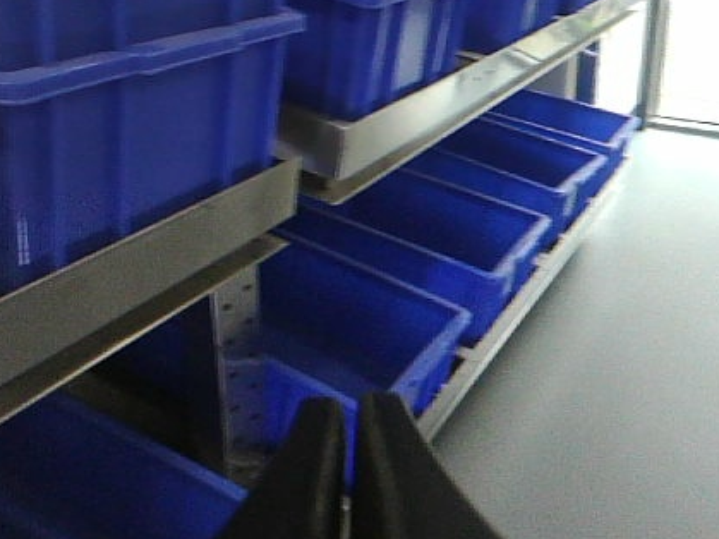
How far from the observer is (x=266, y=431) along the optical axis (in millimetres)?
1250

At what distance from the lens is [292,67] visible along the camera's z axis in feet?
3.295

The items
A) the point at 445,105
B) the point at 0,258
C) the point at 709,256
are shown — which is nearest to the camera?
the point at 0,258

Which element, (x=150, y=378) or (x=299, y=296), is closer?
(x=150, y=378)

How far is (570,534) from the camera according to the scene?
149.3 cm

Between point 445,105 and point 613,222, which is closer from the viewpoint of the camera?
point 445,105

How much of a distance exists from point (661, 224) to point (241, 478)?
204.4 centimetres

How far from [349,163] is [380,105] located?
0.098 metres

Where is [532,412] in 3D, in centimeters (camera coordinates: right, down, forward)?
(37.1, 30.6, 183.4)

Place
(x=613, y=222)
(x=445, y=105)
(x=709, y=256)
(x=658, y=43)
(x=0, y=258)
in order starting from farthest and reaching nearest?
(x=658, y=43)
(x=613, y=222)
(x=709, y=256)
(x=445, y=105)
(x=0, y=258)

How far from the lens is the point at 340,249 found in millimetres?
1686

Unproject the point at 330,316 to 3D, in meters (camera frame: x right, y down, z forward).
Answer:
(-0.053, 0.086, 1.546)

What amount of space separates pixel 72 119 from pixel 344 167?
0.462m

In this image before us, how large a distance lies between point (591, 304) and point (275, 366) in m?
1.312

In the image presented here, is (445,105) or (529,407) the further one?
(529,407)

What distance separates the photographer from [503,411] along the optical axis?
1.836 meters

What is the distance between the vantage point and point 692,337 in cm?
211.7

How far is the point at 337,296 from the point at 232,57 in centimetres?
85.4

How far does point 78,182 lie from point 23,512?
0.659m

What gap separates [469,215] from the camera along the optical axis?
1.878 metres

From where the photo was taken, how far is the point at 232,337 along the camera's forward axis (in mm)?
1059

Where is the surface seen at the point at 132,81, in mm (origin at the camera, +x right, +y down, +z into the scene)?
(-164, -137, 612)

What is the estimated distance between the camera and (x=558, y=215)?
1994 mm
